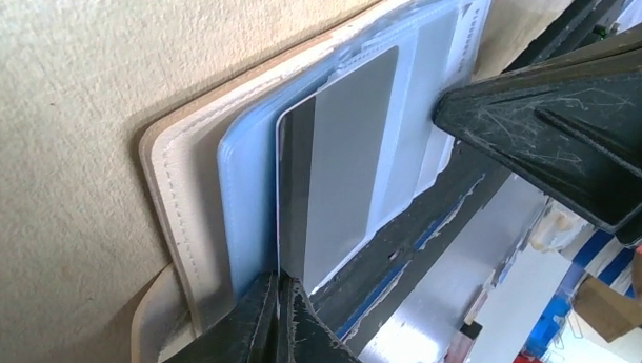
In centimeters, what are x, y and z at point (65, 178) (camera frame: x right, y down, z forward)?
(-4.7, -0.1, 8.0)

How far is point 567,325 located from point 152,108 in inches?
121.81

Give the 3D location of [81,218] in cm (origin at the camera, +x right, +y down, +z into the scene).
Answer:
(-4.7, 0.7, 8.7)

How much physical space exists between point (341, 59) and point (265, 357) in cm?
8.1

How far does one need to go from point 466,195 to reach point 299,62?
0.228 m

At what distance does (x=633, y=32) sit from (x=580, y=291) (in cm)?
289.8

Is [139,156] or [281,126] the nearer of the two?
[139,156]

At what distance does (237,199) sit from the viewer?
112mm

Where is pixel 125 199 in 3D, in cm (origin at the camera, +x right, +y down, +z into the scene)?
(-4.1, 0.4, 9.4)

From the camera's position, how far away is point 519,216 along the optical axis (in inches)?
23.10

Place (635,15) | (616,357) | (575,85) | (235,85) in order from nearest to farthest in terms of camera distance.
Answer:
(235,85), (575,85), (635,15), (616,357)

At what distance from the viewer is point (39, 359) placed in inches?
3.66

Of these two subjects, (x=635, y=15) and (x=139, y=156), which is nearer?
(x=139, y=156)

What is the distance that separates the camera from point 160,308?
115 mm

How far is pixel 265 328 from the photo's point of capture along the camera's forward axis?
3.75 inches

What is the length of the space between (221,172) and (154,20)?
0.035 metres

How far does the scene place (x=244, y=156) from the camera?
0.108m

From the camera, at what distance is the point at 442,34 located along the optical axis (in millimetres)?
162

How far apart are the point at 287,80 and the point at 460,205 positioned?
0.744 ft

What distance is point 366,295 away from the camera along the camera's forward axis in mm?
241

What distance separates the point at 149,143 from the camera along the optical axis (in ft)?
0.291

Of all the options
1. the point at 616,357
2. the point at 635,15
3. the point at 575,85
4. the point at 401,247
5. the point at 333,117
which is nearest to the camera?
the point at 333,117

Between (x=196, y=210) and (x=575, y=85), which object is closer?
(x=196, y=210)
